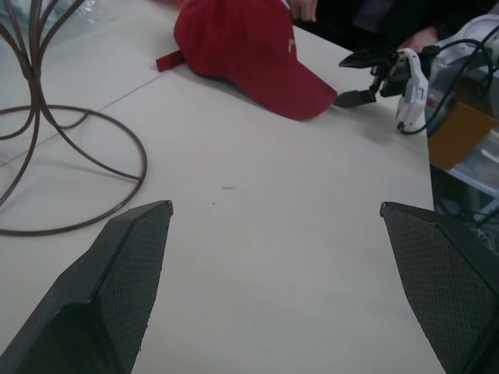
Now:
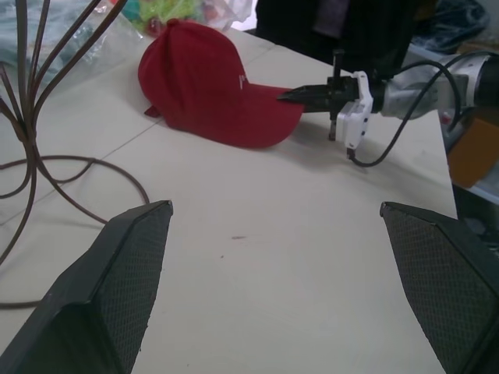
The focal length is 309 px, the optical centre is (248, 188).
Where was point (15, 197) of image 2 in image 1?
[16, 138]
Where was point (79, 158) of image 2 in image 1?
[75, 109]
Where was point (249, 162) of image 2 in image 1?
[241, 123]
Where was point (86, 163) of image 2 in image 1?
[82, 113]
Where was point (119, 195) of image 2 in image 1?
[117, 145]
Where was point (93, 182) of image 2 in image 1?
[91, 132]
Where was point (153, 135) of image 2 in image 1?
[148, 93]
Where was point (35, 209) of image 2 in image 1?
[36, 153]
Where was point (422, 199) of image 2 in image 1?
[402, 166]
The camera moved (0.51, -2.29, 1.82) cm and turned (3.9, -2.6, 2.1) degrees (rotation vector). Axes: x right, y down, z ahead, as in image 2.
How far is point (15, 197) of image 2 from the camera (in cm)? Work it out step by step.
Match in image 1: (16, 138)
Lens distortion: small
Corrected for the turn = (16, 138) rotated by (-3.9, 2.6, -2.1) degrees = (38, 169)
Disparity in y = 169 - 197 = -28 px
Pixels from centre = 169 - 188 = -19 px
Depth = (focal length * move down - pixels from centre * move ahead) / disparity = (309 * (-2.29) - (-19) * 1.82) / (-28) = (-707.61 - (-34.58)) / (-28) = -673.03 / (-28) = 24.0 cm
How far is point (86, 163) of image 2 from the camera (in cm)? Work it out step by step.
Match in image 1: (82, 113)
Lens distortion: small
Corrected for the turn = (82, 113) rotated by (-3.9, 2.6, -2.1) degrees = (100, 142)
Disparity in y = 142 - 163 = -21 px
Pixels from centre = 142 - 188 = -46 px
Depth = (focal length * move down - pixels from centre * move ahead) / disparity = (309 * (-2.29) - (-46) * 1.82) / (-21) = (-707.61 - (-83.72)) / (-21) = -623.89 / (-21) = 29.7 cm
